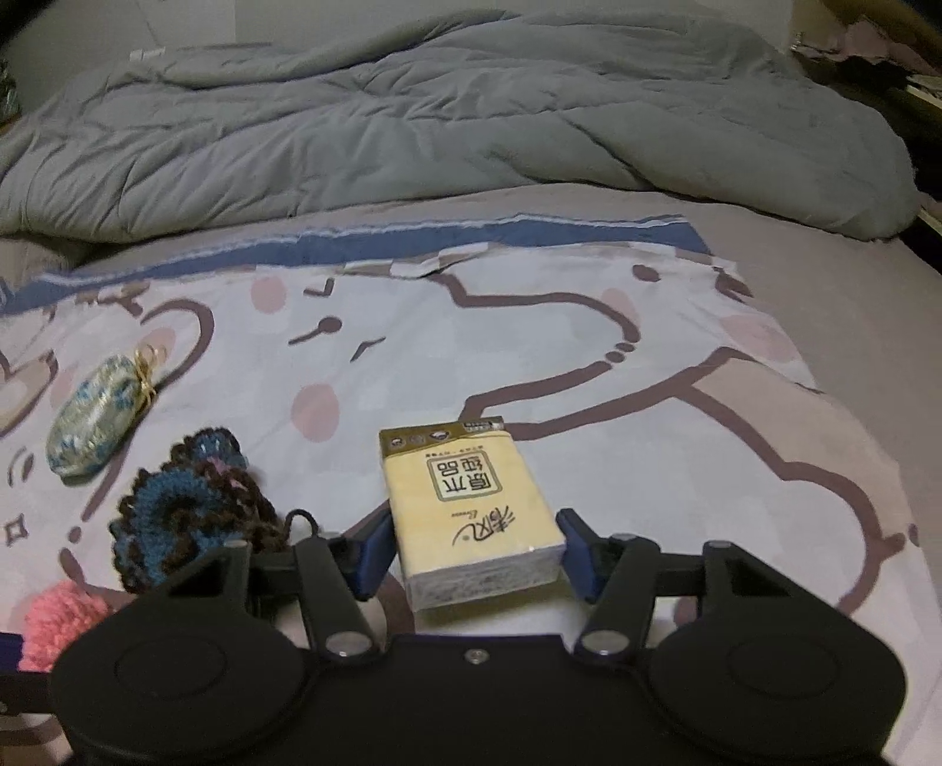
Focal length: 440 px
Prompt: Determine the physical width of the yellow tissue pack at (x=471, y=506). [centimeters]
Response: 4.4

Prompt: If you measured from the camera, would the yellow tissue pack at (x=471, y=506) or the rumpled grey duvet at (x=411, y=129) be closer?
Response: yellow tissue pack

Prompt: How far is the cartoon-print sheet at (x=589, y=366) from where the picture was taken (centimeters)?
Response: 25.1

